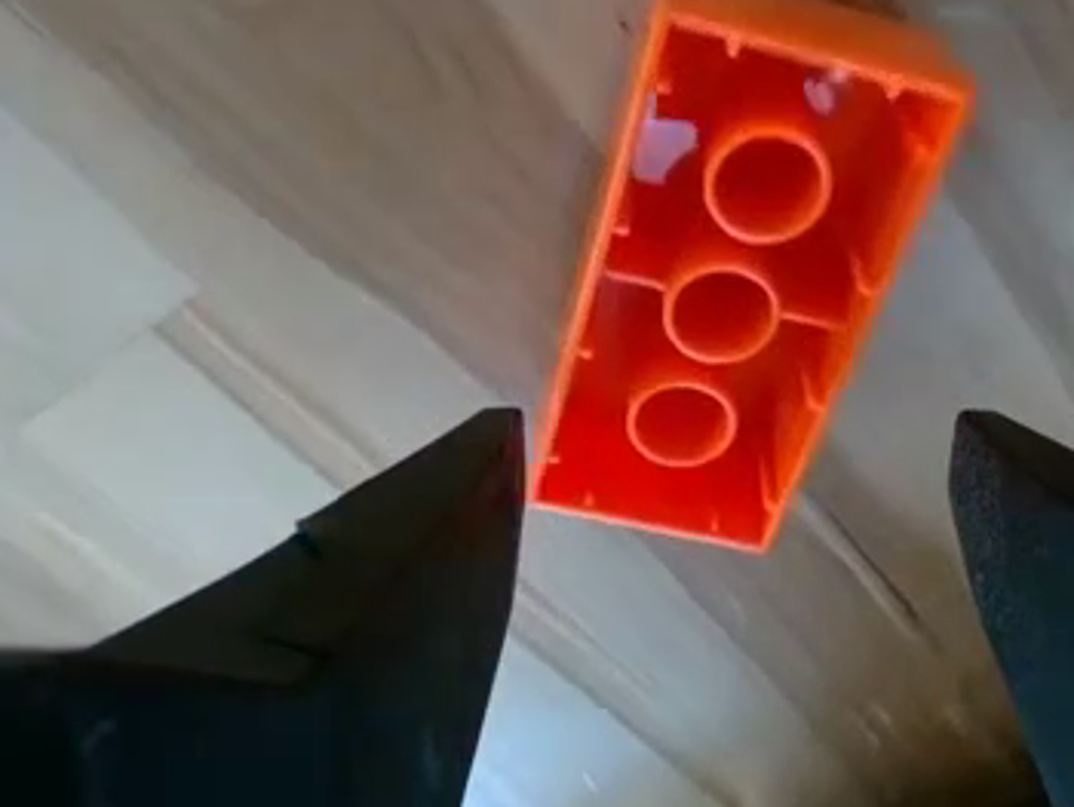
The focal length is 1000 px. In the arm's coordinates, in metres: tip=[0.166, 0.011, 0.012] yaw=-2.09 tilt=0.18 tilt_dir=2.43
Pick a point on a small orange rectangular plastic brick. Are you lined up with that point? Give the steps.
Small orange rectangular plastic brick: pixel (741, 262)
Where the gripper would land: (751, 382)
Gap right in the picture ≈ -0.001 m
Gap up in the picture ≈ 0.019 m
Picture right, in the arm's axes = (cos(yaw), sin(yaw)) = (cos(-2.09), sin(-2.09)) = (-0.496, -0.868)
Picture up, in the arm's axes = (-sin(yaw), cos(yaw)) = (0.868, -0.496)
Move = gap right × picture right + gap up × picture up = -0.001 × (-0.496, -0.868) + 0.019 × (0.868, -0.496) = (0.017, -0.009) m
New position = tip + move = (0.166, 0.011) + (0.017, -0.009) = (0.183, 0.002) m
Distance to move = √(0.017² + (-0.009)²) = 0.019 m
Lined up (within 0.02 m)? 0.019 < 0.02, so yes
